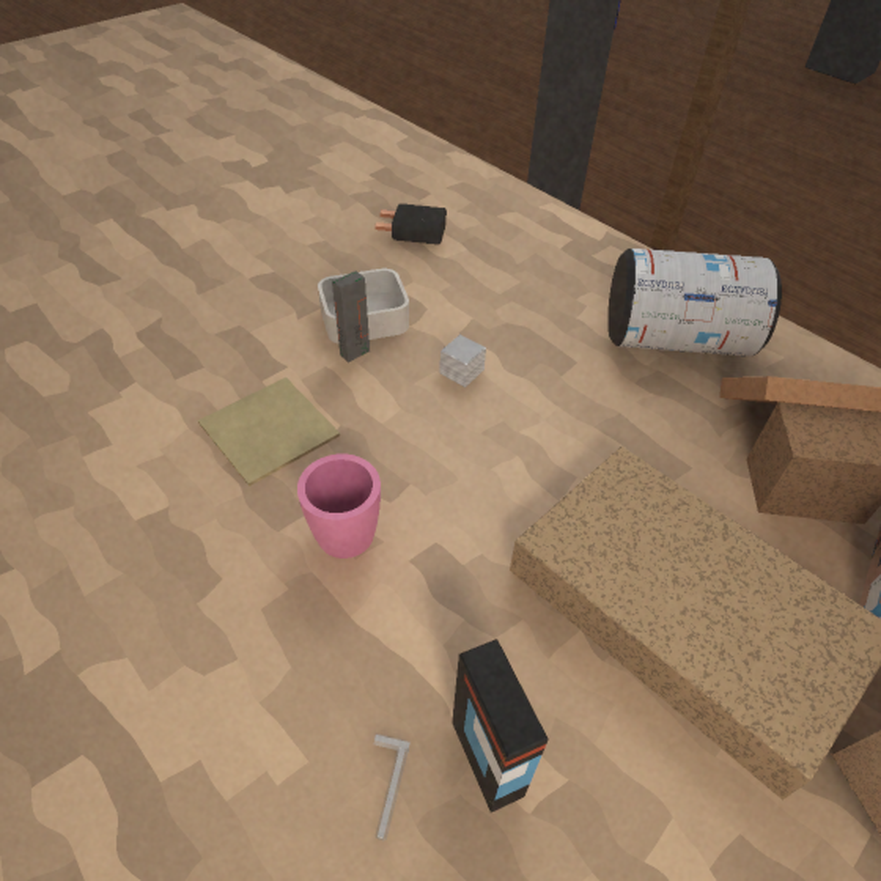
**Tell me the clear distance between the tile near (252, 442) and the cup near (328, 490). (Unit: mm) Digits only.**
51

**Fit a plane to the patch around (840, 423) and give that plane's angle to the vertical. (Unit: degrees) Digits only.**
90

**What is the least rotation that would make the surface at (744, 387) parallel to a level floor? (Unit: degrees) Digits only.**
90

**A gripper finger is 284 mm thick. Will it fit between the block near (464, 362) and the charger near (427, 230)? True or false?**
False

